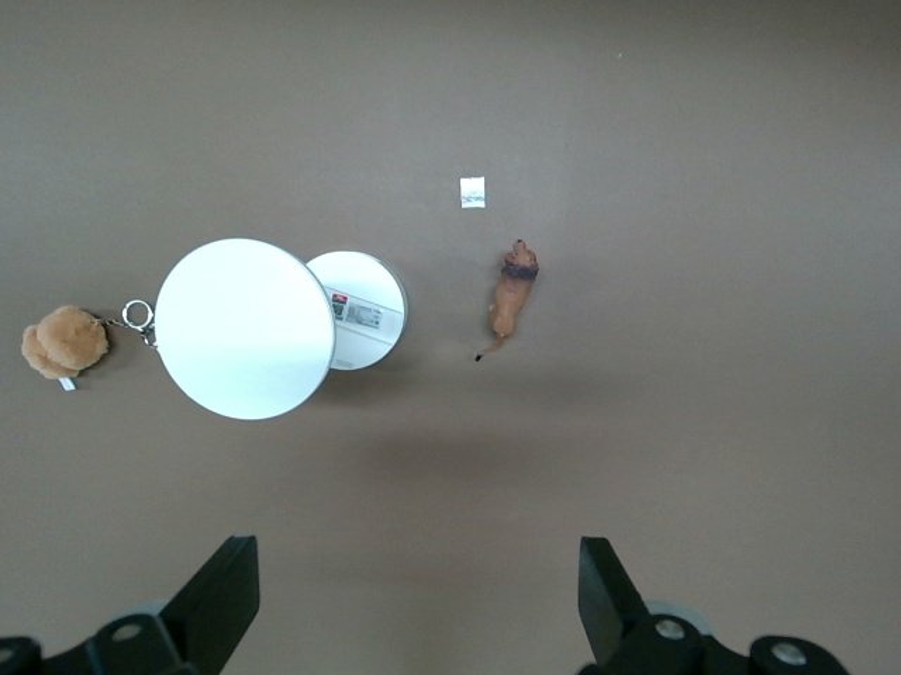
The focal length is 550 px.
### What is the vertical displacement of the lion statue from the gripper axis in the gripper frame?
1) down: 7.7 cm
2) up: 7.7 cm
2

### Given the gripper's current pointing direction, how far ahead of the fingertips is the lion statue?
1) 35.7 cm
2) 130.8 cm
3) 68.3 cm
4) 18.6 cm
1

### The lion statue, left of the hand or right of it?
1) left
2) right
2

